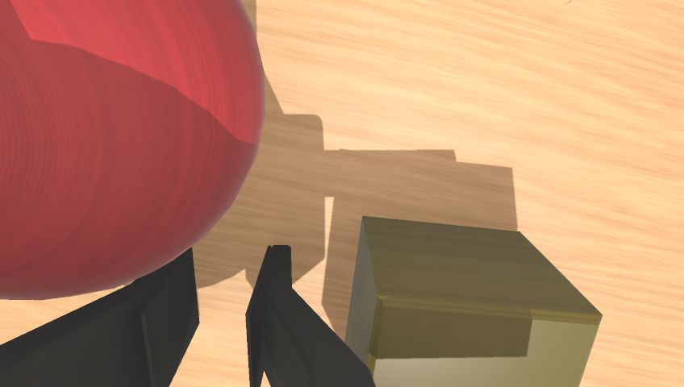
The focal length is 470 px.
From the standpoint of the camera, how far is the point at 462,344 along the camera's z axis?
0.279 ft

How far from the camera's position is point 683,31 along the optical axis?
109mm

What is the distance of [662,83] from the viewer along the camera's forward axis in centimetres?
11.3

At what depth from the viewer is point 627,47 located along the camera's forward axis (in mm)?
110

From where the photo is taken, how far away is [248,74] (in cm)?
7.0

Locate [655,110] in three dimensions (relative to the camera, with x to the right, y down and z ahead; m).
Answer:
(0.077, -0.020, 0.115)

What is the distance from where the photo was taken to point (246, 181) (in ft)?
0.39

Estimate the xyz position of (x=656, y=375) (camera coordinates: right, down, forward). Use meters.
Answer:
(0.094, 0.054, 0.140)

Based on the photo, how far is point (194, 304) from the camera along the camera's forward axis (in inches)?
4.83

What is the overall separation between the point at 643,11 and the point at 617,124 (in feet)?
0.09

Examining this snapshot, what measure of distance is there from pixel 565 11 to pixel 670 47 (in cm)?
2.7

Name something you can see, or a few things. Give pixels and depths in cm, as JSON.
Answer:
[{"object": "cube", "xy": [464, 309], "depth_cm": 8.3}, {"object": "ball", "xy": [119, 135], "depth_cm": 5.3}]

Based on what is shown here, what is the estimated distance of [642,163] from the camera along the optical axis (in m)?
0.12

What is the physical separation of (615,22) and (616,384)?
0.10 m

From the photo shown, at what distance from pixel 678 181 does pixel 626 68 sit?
34 millimetres
